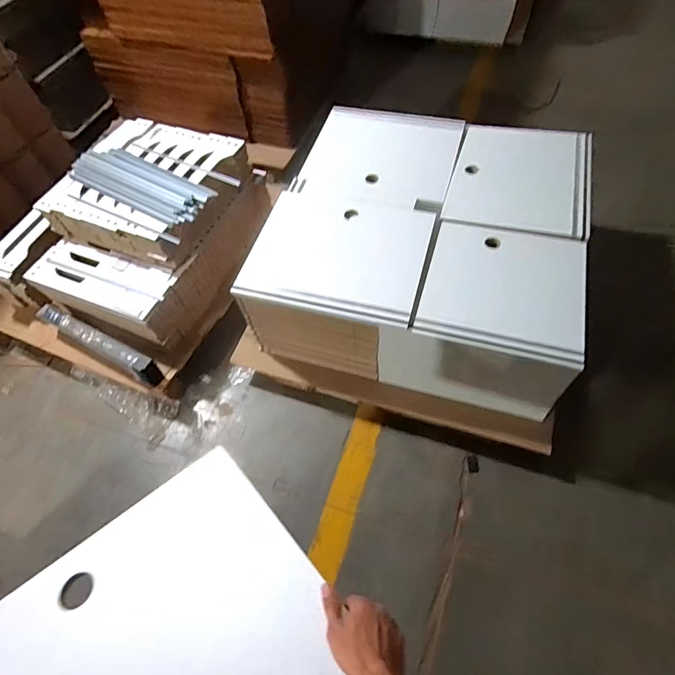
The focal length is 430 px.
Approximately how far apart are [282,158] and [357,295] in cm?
127.3

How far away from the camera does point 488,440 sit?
1.573 metres

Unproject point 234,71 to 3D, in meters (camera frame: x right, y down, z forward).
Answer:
(-0.506, -1.302, 2.087)

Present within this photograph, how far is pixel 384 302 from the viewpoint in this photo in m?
1.314

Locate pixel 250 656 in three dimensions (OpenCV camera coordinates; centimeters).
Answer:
(-12.0, 43.9, 58.9)

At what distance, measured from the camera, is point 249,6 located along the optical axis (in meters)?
1.834

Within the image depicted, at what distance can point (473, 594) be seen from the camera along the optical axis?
57.37 inches

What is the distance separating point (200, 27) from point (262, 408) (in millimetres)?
1767

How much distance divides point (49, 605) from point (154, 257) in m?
1.194

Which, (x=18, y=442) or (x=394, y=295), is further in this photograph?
(x=18, y=442)

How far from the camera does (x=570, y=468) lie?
188.8cm

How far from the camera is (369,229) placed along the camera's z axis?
1.469 m

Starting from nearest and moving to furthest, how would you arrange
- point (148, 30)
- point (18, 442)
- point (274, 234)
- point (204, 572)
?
1. point (204, 572)
2. point (274, 234)
3. point (18, 442)
4. point (148, 30)

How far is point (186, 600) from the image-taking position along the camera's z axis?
0.634m

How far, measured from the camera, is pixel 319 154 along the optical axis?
1720 millimetres

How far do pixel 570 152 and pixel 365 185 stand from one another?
744mm

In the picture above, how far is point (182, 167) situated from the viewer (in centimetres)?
168.1

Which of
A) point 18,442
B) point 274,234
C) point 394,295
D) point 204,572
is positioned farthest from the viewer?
point 18,442

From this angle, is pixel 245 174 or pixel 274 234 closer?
pixel 274 234

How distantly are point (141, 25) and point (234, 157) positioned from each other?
1069 mm

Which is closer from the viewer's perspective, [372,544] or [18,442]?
[372,544]

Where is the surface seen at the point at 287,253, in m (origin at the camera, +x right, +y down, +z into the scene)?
(-0.167, -0.280, 1.431)

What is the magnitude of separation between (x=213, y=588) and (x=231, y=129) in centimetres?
230.8
